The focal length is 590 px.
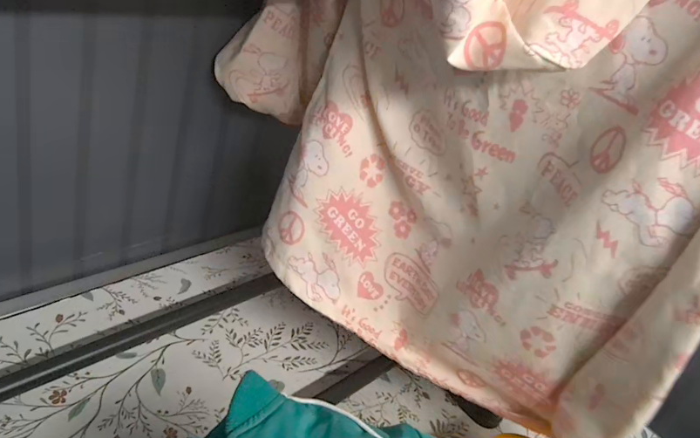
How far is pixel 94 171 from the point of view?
601 millimetres

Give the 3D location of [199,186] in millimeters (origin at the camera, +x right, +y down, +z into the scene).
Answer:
(-189, -36, 722)

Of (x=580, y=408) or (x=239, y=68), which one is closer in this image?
(x=580, y=408)

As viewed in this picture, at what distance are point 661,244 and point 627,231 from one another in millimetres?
23

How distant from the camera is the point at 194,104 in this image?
0.647 metres

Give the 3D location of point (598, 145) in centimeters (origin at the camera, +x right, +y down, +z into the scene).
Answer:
(17.9, -4.9, 43.9)

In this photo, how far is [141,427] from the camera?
0.521 m

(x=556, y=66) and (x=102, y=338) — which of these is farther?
(x=102, y=338)

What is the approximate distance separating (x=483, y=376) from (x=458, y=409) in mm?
147

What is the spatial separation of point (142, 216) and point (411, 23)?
37.9 cm

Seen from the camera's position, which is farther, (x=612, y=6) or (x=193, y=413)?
(x=193, y=413)

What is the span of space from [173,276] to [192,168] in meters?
0.122

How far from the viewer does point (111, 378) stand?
54.9 centimetres

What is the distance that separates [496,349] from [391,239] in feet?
0.452

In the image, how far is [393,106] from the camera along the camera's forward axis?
0.535 m

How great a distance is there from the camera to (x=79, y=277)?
2.177ft

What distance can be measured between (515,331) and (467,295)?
54 mm

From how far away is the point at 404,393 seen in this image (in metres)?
0.662

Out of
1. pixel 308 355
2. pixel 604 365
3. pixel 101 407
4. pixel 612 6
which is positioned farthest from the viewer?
pixel 308 355

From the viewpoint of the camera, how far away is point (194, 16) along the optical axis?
1.929 ft

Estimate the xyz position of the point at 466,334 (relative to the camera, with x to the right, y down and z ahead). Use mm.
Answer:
(107, 102, 545)

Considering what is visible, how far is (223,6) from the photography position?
0.606m

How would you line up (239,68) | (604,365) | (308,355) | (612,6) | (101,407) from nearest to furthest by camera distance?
(612,6) < (604,365) < (101,407) < (239,68) < (308,355)
